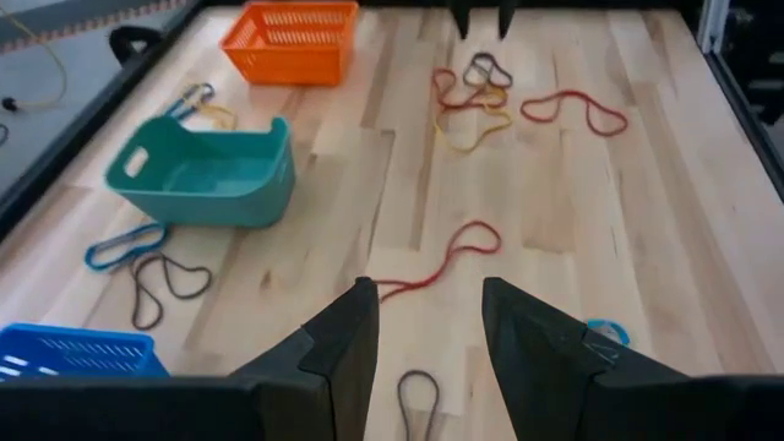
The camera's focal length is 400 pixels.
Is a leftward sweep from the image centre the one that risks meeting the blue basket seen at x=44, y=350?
yes
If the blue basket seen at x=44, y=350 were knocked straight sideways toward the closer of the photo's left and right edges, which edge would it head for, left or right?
left
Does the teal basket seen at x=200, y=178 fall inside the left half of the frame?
yes
